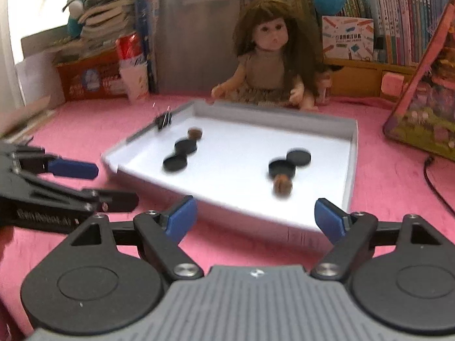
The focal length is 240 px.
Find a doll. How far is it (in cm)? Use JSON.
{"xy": [279, 53], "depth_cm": 44.6}
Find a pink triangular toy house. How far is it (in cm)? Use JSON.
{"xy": [439, 115], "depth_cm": 29.6}
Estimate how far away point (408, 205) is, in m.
0.234
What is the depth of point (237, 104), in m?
0.427
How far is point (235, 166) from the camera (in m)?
0.315
